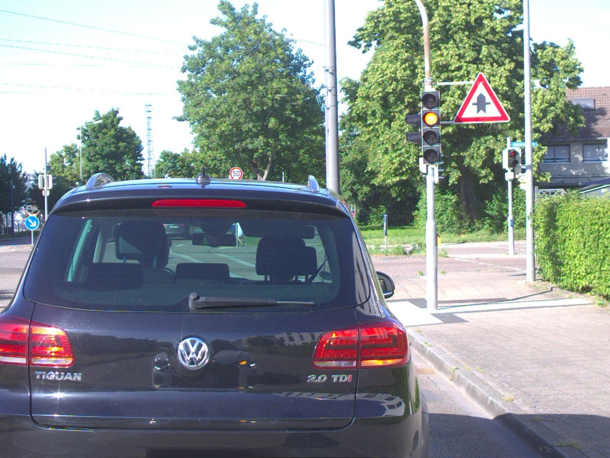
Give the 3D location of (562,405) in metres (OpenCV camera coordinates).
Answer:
(1.92, 1.30, 9.78)

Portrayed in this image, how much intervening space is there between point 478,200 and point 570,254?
101 feet

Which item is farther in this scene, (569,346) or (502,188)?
(502,188)

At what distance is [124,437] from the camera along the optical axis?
15.0 feet

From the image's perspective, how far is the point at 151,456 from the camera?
15.6ft

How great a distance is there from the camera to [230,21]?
6966 cm

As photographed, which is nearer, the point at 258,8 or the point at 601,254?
the point at 601,254

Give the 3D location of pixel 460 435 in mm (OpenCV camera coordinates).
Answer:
(1097, 1444, 9244)

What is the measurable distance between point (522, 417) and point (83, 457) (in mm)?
5199

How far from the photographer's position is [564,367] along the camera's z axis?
1208cm

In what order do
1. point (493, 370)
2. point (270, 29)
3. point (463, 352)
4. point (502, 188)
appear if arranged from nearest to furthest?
point (493, 370)
point (463, 352)
point (502, 188)
point (270, 29)

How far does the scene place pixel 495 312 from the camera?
18.9 meters

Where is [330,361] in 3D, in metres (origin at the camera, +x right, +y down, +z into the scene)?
(0.09, 0.48, 4.77)

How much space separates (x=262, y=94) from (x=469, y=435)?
5756cm

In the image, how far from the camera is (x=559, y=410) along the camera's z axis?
9504 mm

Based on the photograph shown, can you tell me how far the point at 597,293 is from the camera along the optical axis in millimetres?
21185

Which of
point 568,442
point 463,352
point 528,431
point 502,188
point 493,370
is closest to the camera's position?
point 568,442

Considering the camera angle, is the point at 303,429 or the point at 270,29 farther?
the point at 270,29

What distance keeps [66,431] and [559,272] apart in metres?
19.0

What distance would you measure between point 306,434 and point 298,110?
62807mm

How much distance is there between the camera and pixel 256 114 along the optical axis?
67302 millimetres

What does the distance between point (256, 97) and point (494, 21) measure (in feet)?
60.2

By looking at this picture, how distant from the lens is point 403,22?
1979 inches
